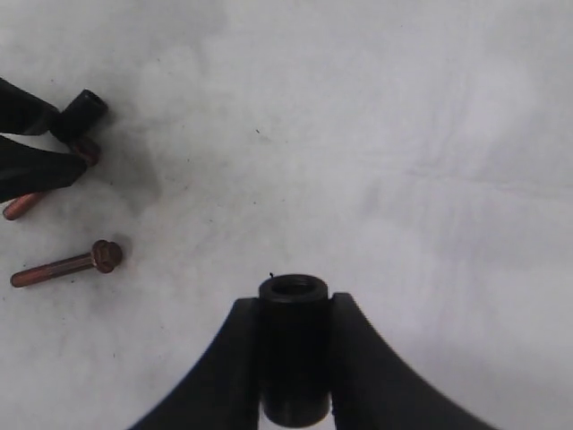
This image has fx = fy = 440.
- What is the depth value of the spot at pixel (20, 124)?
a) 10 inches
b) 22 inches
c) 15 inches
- a
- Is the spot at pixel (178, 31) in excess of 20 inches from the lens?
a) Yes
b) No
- b
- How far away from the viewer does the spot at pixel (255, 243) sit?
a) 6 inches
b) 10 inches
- b
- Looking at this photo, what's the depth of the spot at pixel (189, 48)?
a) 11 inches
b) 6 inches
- a
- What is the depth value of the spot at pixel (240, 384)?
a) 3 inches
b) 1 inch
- a
